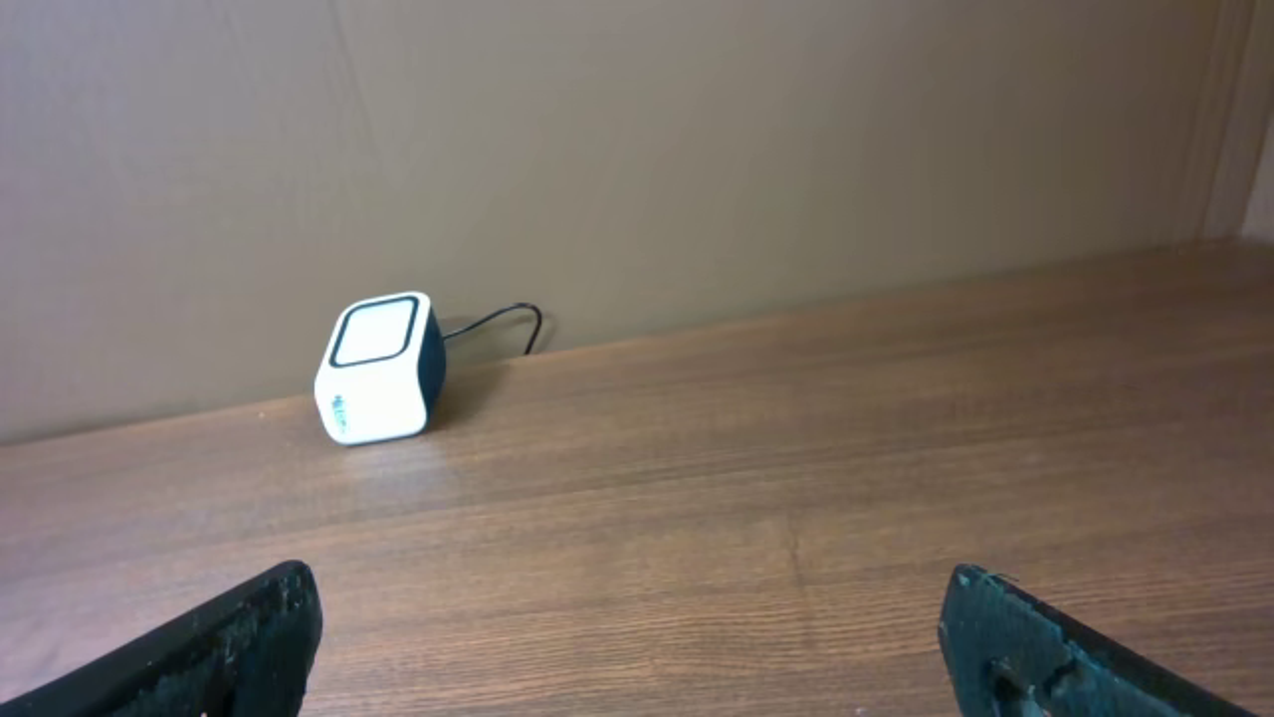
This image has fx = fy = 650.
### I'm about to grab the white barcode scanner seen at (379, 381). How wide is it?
0.105m

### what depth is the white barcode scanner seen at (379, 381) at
0.520m

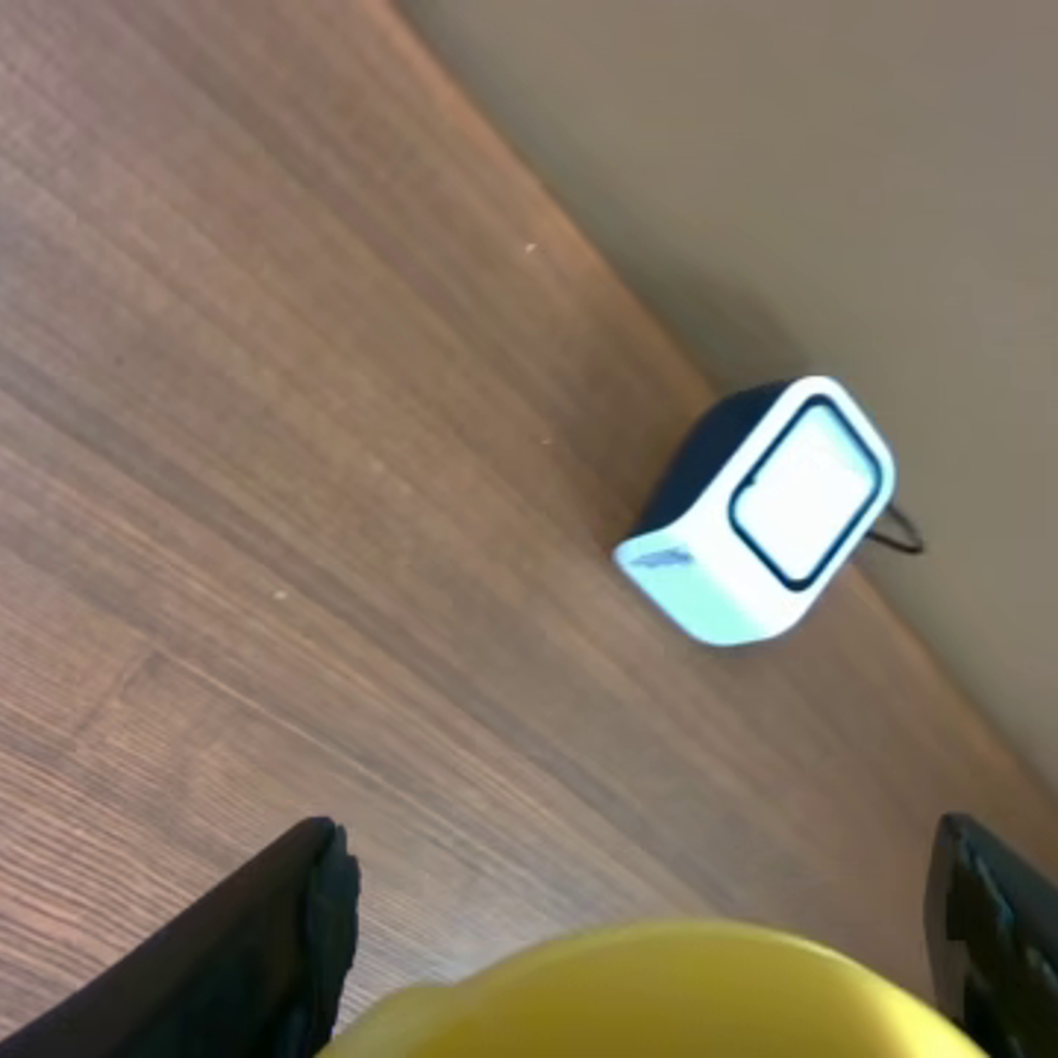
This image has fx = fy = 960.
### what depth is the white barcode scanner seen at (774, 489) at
0.459m

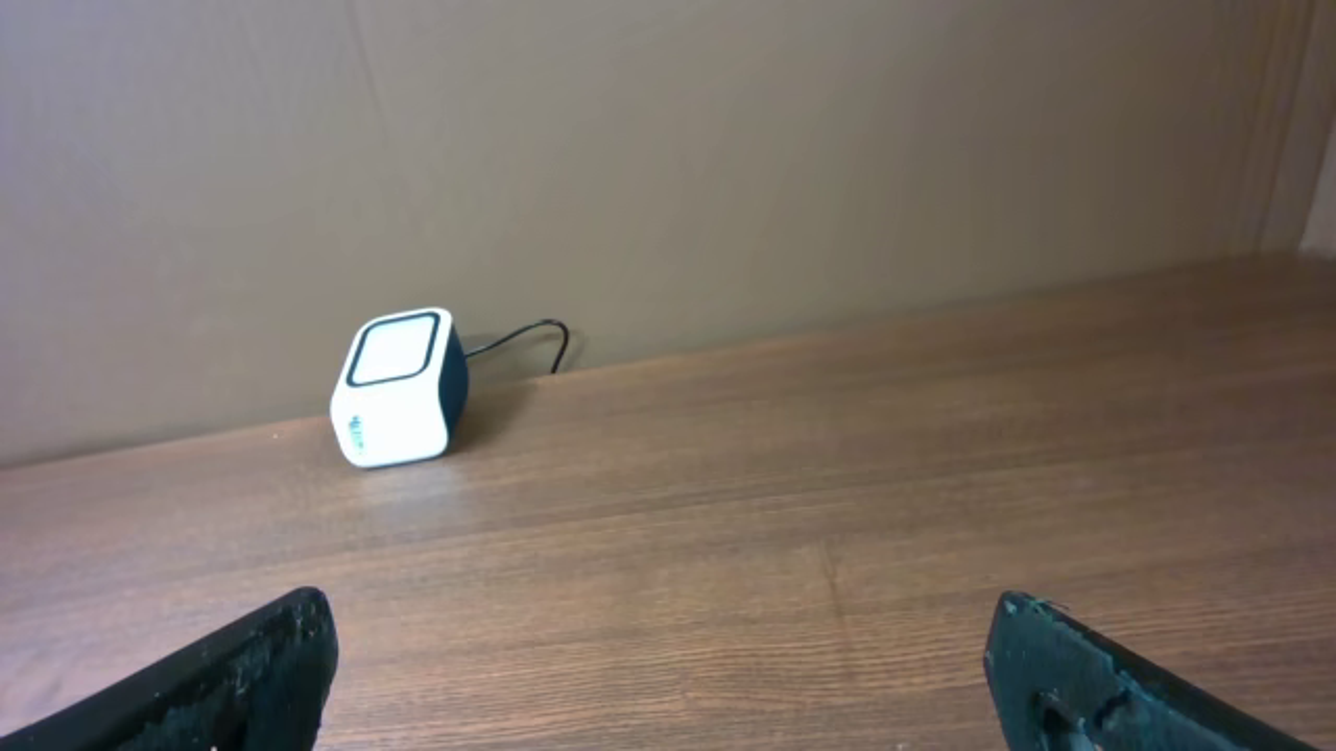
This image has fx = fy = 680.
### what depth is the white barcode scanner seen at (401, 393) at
0.522m

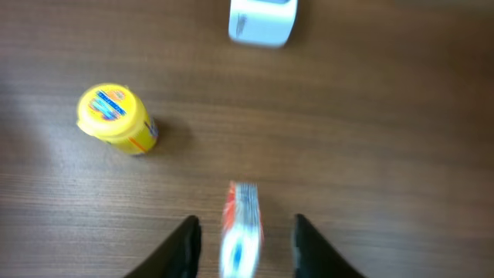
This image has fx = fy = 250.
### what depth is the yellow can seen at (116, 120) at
0.230m

